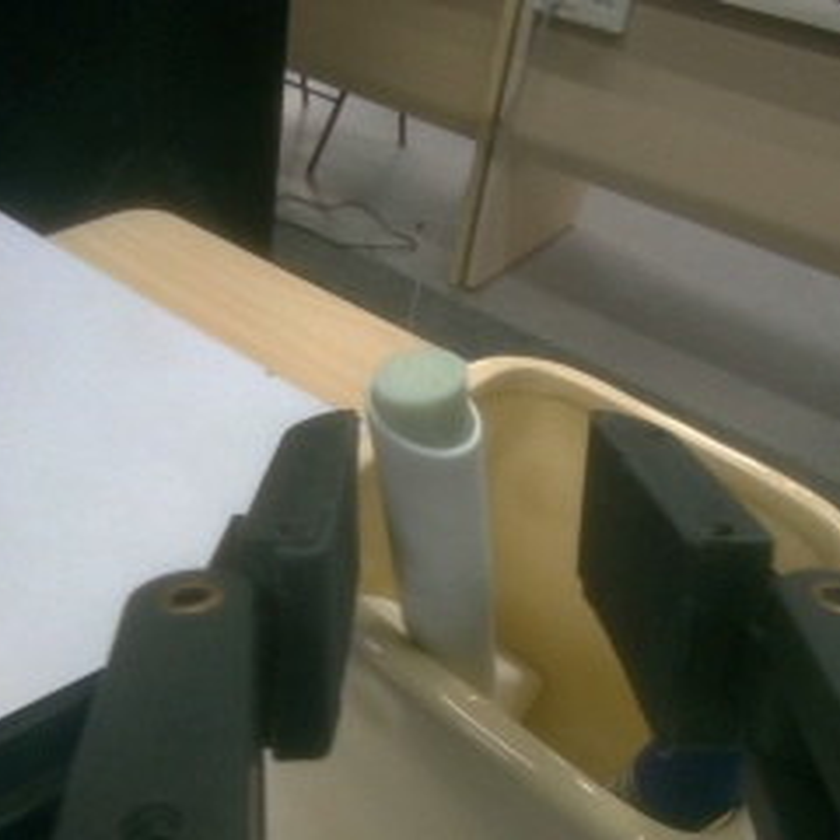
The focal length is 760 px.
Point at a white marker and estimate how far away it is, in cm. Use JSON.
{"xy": [435, 502], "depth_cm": 8.5}
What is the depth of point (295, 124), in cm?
237.7
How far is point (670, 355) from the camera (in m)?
1.693
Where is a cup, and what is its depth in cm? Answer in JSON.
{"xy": [533, 474], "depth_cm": 17.2}
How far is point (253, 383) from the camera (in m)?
0.322
